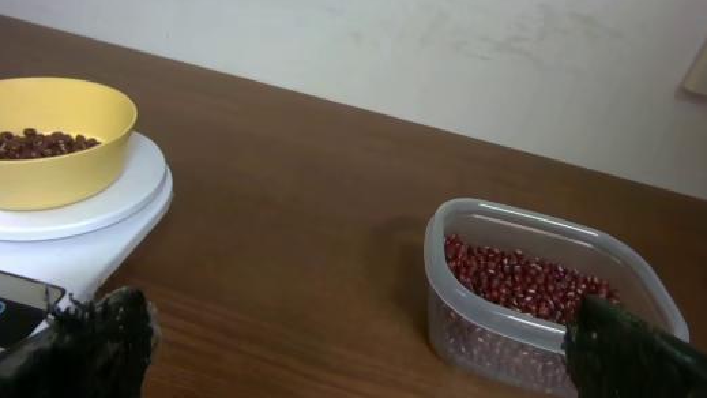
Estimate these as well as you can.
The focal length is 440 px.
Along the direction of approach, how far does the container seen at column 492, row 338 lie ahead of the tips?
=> 12.0 centimeters
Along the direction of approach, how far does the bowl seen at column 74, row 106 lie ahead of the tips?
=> 25.4 centimeters
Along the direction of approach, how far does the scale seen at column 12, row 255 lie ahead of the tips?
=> 14.2 centimeters
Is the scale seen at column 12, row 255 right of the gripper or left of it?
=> left
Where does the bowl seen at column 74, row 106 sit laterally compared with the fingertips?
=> 23.0 centimeters left
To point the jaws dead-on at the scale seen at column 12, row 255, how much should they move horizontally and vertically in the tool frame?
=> 21.5 centimeters left, 9.6 centimeters down
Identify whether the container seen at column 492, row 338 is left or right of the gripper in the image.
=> right
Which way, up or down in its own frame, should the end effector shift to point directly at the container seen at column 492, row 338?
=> down
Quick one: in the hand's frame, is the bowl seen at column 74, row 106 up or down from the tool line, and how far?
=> 4.0 centimeters down
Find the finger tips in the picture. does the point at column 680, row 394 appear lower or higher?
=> lower
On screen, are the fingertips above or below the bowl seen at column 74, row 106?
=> below
